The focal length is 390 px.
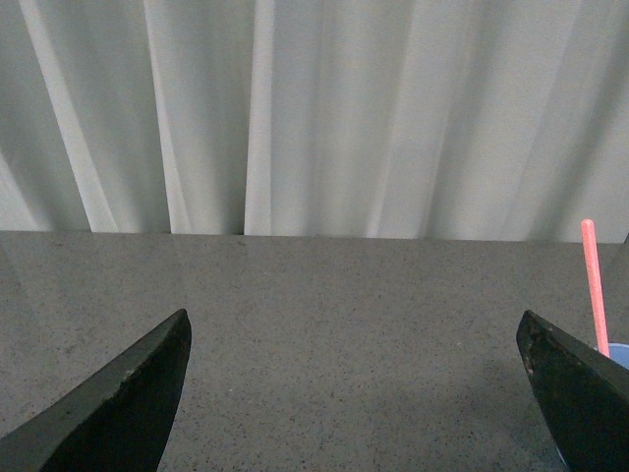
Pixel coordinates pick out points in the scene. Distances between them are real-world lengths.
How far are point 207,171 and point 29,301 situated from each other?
0.953 feet

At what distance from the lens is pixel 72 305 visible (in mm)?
496

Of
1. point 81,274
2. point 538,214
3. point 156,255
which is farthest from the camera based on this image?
point 538,214

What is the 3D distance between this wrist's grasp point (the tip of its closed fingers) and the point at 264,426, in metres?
0.303

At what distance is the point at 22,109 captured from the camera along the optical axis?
55.9 cm

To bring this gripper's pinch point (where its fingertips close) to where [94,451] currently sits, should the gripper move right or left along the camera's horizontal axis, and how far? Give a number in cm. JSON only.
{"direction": "left", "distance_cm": 4.4}

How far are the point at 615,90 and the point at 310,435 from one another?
60.5 cm

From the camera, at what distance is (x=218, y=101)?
1.835 ft

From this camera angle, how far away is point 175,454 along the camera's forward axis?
1.100 ft

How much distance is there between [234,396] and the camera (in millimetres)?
387

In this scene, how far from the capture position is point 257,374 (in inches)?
16.24

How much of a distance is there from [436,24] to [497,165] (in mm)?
221

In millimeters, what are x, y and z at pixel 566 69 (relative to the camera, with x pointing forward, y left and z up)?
(510, -332, 227)

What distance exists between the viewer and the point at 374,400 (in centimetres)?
38.7

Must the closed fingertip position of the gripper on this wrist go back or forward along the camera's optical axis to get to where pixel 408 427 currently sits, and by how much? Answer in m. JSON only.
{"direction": "forward", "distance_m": 0.260}

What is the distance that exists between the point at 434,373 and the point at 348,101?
0.377 metres

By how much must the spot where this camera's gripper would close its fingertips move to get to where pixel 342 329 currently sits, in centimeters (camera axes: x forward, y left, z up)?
(37.0, -2.5, -8.4)

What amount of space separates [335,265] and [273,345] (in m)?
0.180

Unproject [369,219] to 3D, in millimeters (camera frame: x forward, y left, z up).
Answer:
(662, -93, 37)

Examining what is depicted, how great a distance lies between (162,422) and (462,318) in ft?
1.537

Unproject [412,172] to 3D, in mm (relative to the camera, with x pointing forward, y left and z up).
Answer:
(602, -151, 106)

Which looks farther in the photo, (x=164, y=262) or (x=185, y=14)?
(x=164, y=262)

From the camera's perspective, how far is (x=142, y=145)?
1.979 feet

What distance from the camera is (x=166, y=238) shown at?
64.3 centimetres

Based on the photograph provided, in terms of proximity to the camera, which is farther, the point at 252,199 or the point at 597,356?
the point at 252,199

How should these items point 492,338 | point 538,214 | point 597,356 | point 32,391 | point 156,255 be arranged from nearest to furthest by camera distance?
point 597,356 → point 32,391 → point 492,338 → point 156,255 → point 538,214
